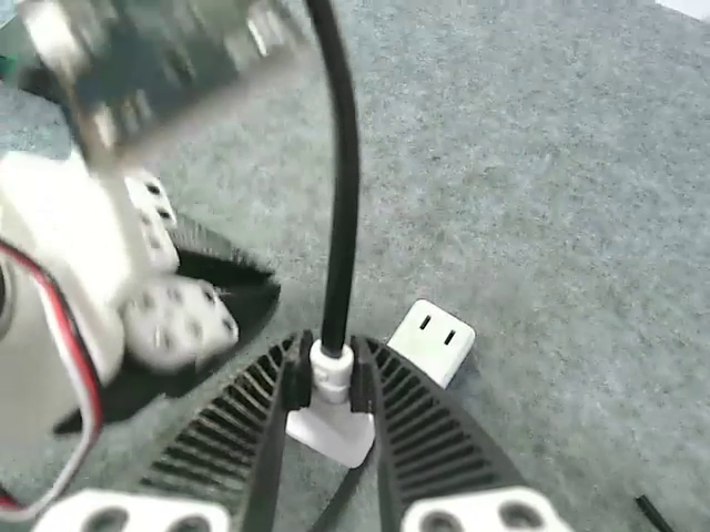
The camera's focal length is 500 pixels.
(1) Depth estimate for the spot at pixel (466, 153), please.
(A) 225 millimeters
(B) 157 millimeters
(C) 323 millimeters
(D) 110 millimeters
Solution: C
(2) What's the depth to the socket block at (432, 339)?
(A) 106 millimeters
(B) 50 millimeters
(C) 474 millimeters
(D) 224 millimeters
Solution: D
(3) farther from camera: the spot at pixel (594, 178) or the spot at pixel (609, 395)?
(A) the spot at pixel (594, 178)
(B) the spot at pixel (609, 395)
Solution: A
